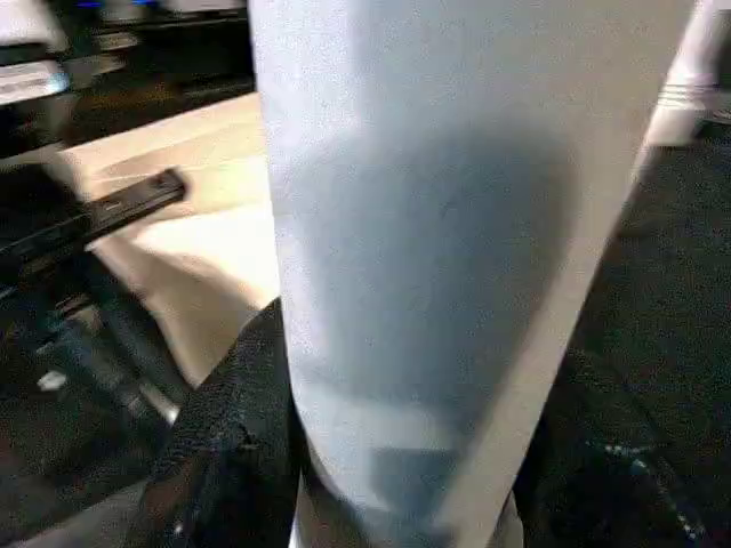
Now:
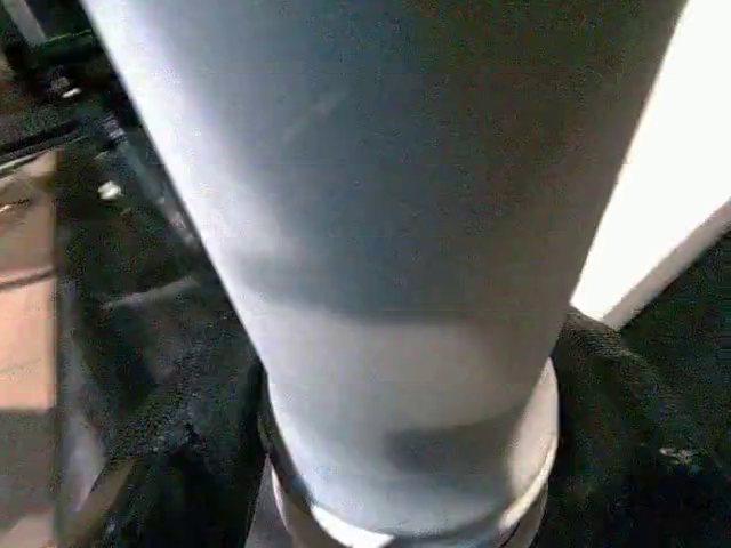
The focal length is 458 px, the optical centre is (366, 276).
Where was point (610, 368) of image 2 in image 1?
on the gripper
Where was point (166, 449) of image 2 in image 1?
on the gripper
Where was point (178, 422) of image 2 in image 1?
on the gripper
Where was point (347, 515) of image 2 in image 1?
out of view
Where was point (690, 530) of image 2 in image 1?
on the gripper
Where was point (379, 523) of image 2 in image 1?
out of view
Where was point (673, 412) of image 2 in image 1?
on the gripper
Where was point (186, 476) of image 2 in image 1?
on the gripper
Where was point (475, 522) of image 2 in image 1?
out of view
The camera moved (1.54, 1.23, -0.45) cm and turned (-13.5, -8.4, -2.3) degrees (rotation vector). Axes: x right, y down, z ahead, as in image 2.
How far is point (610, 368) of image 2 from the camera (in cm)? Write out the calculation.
Match in image 1: it moves with the camera, so can't triangulate
Estimated depth ≈ 7.4 cm
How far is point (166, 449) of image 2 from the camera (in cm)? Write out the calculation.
Match in image 1: it moves with the camera, so can't triangulate
Estimated depth ≈ 6.4 cm
